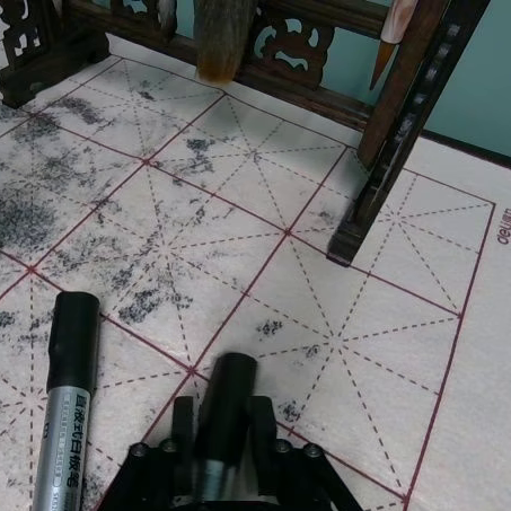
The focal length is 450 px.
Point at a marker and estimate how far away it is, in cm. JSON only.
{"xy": [75, 326], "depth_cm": 19.0}
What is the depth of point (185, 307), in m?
0.217
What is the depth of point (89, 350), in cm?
18.8
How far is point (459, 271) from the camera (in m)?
0.239
